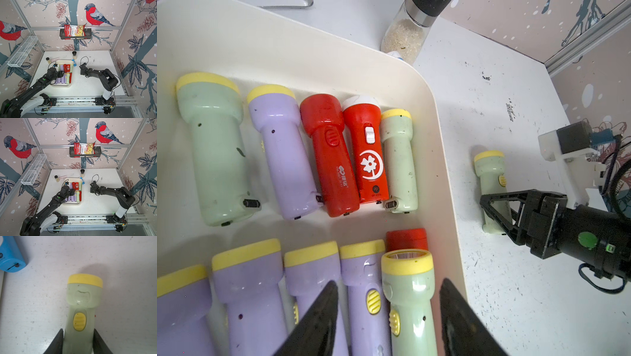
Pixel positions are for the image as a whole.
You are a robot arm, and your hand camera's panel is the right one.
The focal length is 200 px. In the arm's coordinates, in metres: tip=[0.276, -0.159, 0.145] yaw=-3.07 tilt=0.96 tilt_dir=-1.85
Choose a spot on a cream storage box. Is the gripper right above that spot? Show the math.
Cream storage box: at (434, 123)
Spot straight below the gripper: (340, 277)
Offset right in the picture ≈ 0.087 m
Offset up in the picture ≈ 0.152 m
Picture right, in the arm's axes = (cos(yaw), sin(yaw)) = (cos(-3.07), sin(-3.07)) = (-0.997, -0.072)
Picture up, in the arm's axes = (-sin(yaw), cos(yaw)) = (0.072, -0.997)
Move = offset right · picture right + offset up · picture up = 0.087 · (-0.997, -0.072) + 0.152 · (0.072, -0.997) = (-0.076, -0.158) m
New position = tip + move = (0.276, -0.159) + (-0.076, -0.158) = (0.200, -0.317) m
Length of the move = √((-0.076)² + (-0.158)²) = 0.175 m
Lined up (within 0.02 m)? 0.175 ≥ 0.02, so no
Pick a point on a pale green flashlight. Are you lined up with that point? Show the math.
Pale green flashlight: at (409, 296)
Spot straight below the gripper: (340, 277)
Offset right in the picture ≈ 0.044 m
Offset up in the picture ≈ -0.011 m
Picture right, in the arm's axes = (cos(yaw), sin(yaw)) = (cos(-3.07), sin(-3.07)) = (-0.997, -0.072)
Picture up, in the arm's axes = (-sin(yaw), cos(yaw)) = (0.072, -0.997)
Move = offset right · picture right + offset up · picture up = 0.044 · (-0.997, -0.072) + (-0.011) · (0.072, -0.997) = (-0.045, 0.008) m
New position = tip + move = (0.276, -0.159) + (-0.045, 0.008) = (0.231, -0.151) m
Length of the move = √((-0.045)² + 0.008²) = 0.046 m
Lined up (within 0.02 m)? 0.046 ≥ 0.02, so no
